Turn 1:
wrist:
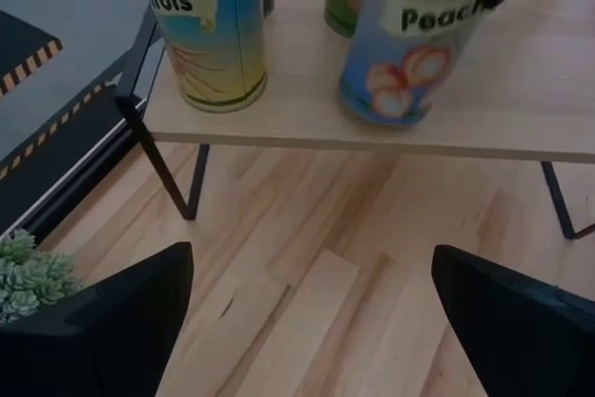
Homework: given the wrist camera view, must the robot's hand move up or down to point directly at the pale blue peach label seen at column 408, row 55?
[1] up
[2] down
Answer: 1
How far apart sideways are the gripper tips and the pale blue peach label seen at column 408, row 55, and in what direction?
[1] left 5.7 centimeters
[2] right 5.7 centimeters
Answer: 2
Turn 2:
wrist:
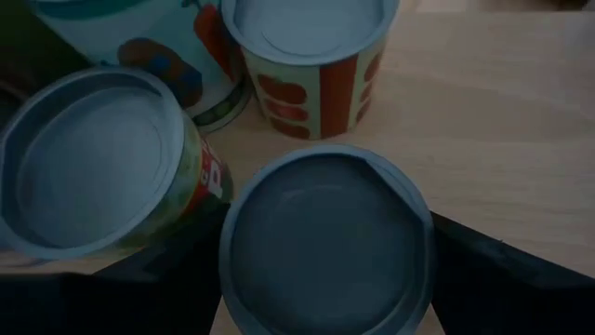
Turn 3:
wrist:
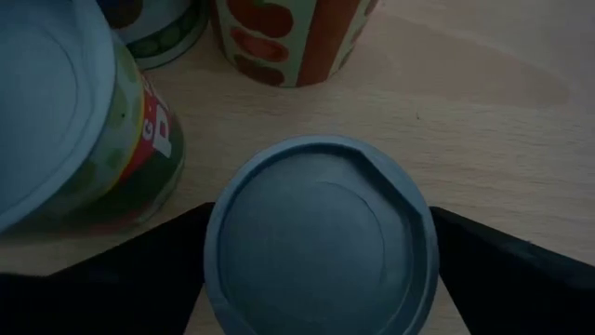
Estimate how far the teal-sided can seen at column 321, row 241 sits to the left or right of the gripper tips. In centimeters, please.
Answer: left 0.4 centimeters
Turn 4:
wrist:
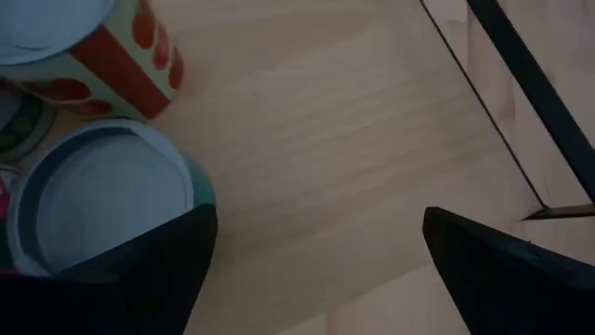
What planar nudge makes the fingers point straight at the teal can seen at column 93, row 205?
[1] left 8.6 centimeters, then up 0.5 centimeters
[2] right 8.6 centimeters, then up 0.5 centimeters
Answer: 1
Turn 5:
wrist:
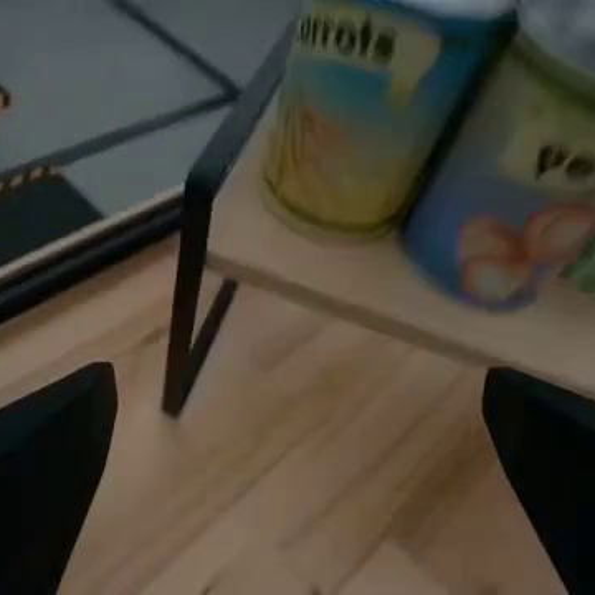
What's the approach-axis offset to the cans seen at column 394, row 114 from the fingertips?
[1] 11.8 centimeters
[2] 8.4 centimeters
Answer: 2
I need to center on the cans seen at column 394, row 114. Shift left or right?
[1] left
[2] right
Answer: 2
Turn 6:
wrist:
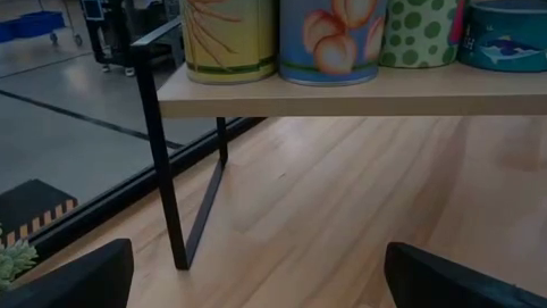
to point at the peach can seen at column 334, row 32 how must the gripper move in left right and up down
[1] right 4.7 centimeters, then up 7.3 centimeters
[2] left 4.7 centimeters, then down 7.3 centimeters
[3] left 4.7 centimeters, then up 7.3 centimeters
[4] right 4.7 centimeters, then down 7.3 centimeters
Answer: 1
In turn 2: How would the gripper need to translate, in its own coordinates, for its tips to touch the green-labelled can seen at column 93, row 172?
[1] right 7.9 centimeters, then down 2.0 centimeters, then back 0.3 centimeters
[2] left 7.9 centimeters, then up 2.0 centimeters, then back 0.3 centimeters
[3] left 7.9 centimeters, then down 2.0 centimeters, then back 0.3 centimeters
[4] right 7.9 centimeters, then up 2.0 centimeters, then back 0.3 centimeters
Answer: 2
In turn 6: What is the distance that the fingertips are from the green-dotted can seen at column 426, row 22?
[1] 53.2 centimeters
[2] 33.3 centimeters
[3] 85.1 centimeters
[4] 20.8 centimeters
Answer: 4
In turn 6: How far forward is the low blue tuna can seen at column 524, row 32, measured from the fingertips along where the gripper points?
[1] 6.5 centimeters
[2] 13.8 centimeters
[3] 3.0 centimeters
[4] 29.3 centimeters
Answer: 2
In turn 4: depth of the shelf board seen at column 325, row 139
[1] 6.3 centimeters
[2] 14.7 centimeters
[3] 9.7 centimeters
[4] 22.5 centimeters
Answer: 2
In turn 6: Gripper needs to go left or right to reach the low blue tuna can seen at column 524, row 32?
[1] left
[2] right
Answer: 2
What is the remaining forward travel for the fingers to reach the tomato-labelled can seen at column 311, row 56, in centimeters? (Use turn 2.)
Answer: 1.4 centimeters
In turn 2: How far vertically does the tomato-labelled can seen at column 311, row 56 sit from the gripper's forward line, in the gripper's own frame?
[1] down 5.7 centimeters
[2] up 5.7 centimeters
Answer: 2
